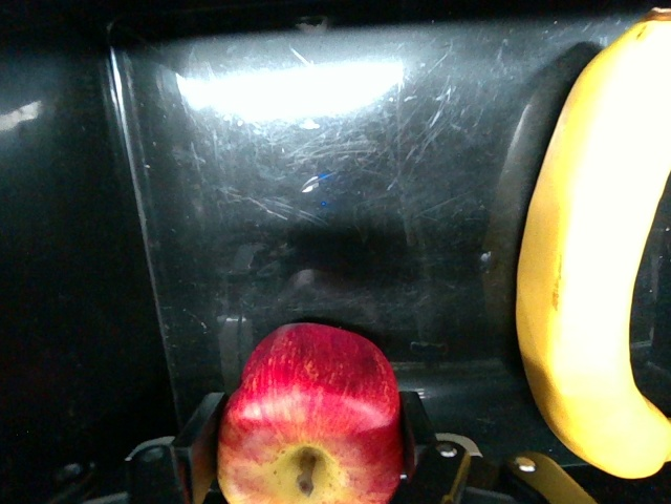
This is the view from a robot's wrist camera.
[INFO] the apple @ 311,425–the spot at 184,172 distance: 0.112 meters.
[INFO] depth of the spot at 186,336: 0.184 meters.
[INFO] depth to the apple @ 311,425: 0.126 meters.
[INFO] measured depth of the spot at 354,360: 0.145 meters.
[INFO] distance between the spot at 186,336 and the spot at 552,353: 0.154 meters.
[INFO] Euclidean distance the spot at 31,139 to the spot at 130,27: 0.064 meters.
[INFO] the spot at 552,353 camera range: 0.153 meters.
